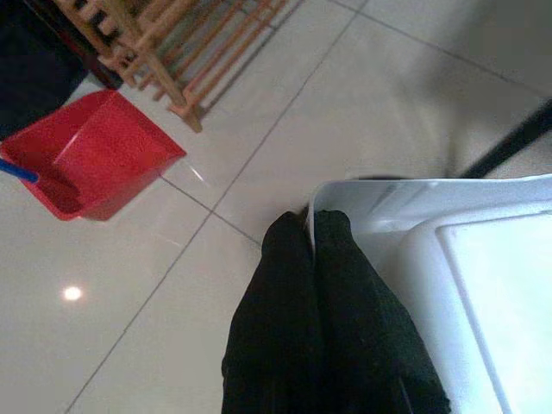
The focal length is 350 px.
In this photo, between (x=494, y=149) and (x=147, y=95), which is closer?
(x=494, y=149)

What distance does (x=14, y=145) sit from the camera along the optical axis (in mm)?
663

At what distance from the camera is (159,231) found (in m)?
0.694

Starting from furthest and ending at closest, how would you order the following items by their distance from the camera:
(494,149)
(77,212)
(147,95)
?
(147,95)
(77,212)
(494,149)

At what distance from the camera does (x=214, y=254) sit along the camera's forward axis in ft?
2.199

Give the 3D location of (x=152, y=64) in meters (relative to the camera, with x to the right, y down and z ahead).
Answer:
(-0.187, -0.210, 0.513)

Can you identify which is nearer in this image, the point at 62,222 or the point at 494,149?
the point at 494,149

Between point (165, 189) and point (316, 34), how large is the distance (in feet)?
1.541

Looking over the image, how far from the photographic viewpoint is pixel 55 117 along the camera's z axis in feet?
2.290

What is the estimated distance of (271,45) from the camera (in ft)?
2.538

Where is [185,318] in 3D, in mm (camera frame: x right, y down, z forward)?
(-175, 207, 647)

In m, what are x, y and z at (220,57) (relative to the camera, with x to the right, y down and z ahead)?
(-0.118, -0.299, 0.697)

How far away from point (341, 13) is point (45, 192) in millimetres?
708

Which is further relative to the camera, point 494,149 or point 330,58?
point 330,58

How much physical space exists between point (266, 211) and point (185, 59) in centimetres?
38.9

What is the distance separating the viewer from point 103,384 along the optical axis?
24.95 inches

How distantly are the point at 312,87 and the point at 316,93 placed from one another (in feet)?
0.057

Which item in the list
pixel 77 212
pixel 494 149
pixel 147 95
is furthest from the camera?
pixel 147 95

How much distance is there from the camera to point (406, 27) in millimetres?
745

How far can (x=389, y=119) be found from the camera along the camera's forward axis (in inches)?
27.49

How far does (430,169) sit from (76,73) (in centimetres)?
76.9

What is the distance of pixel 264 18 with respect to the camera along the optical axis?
2.526ft

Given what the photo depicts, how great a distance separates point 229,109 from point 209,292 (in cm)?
37.9
